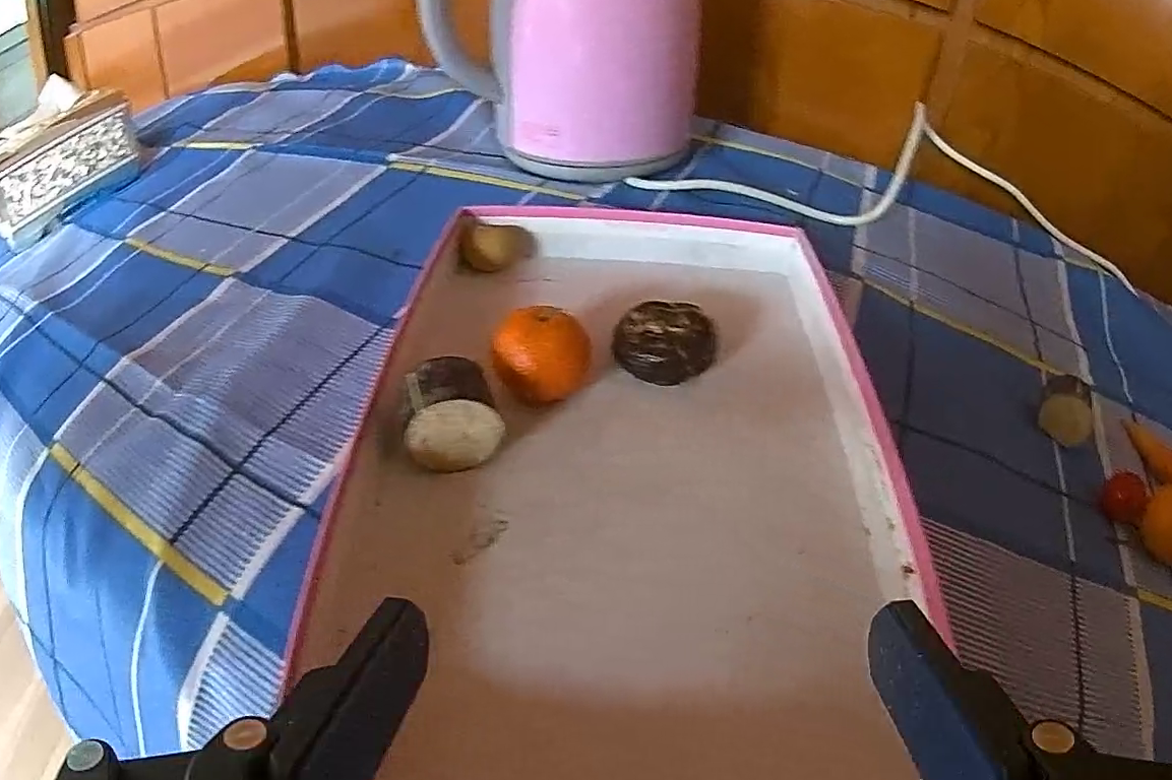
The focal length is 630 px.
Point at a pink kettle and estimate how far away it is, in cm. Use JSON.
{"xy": [592, 77], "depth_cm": 34.8}
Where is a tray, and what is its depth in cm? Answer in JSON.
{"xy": [649, 595], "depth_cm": 19.7}
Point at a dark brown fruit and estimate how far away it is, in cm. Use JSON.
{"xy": [665, 343], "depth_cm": 25.1}
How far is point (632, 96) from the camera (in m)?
0.364
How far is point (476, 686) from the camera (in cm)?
16.9
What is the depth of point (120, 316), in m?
0.278
